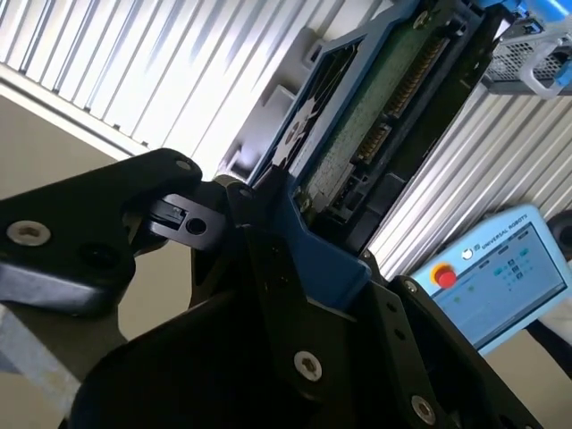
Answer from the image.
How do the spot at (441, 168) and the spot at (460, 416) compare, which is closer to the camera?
The spot at (460, 416).

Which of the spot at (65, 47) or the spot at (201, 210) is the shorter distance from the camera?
The spot at (201, 210).

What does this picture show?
A black robot gripper is at a blue-framed electronic device with exposed connectors, above a grooved metal surface with a light blue control tablet nearby.

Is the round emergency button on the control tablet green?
No, it's red.

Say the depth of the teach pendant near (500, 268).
0.550 metres.

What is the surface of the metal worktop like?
It is silvery with long parallel grooves running across it.

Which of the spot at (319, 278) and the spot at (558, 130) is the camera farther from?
The spot at (558, 130).

